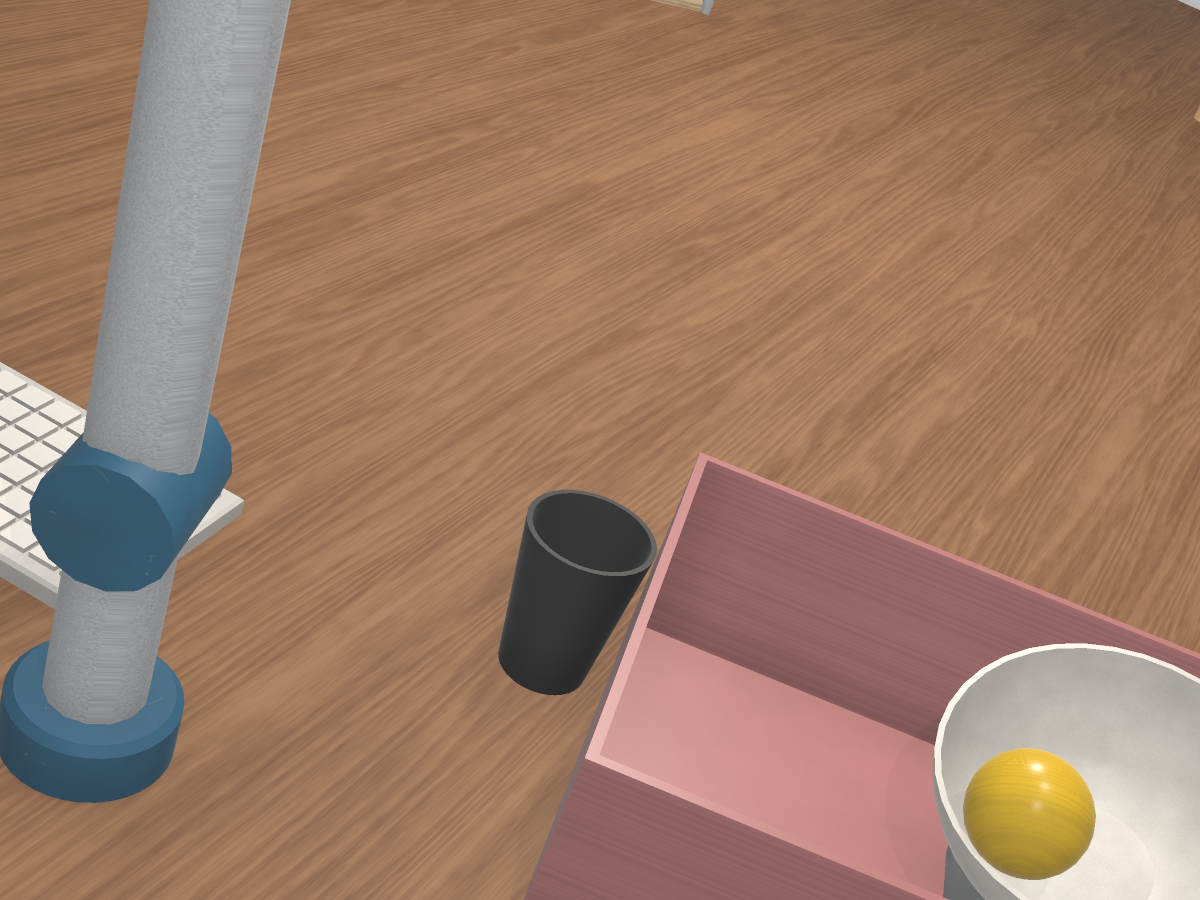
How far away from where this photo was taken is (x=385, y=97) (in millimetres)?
1446

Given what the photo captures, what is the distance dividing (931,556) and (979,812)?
7.29 inches

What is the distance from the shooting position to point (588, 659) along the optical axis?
0.85m

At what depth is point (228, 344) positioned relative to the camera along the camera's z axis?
104.0 cm

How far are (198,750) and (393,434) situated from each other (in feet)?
1.00

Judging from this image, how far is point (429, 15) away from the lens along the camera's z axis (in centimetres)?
165.4

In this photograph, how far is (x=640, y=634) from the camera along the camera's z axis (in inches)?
28.55

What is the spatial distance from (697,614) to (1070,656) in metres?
0.21

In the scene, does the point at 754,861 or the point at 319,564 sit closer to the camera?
the point at 754,861

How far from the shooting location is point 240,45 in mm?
540

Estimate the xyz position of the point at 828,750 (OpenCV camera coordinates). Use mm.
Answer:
(124, 163, 887)

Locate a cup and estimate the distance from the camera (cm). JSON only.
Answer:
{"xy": [567, 594], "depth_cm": 81.2}

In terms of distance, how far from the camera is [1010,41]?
7.530 feet

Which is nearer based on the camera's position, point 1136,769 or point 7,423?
point 1136,769

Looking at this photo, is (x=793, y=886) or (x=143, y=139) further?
(x=793, y=886)

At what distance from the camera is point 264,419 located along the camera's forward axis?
0.98m

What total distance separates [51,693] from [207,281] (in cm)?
21.8

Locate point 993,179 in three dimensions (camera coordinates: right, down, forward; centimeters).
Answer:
(42.9, -29.5, 177.6)
